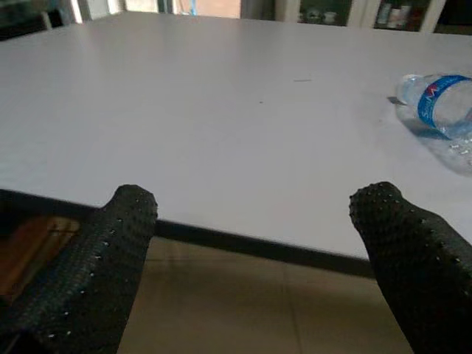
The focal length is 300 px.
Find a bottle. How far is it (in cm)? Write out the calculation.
Location: (439, 107)
Edge pixels: (434, 74), (434, 127)
Apparent size = 127 - 74 = 53 px
Real size: about 5.8 cm
Distance from the camera = focal length * real size / apparent size = 300 * 5.8 / 53 = 32.8 cm
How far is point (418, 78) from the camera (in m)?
0.349
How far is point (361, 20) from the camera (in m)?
1.207
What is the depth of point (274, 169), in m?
0.270
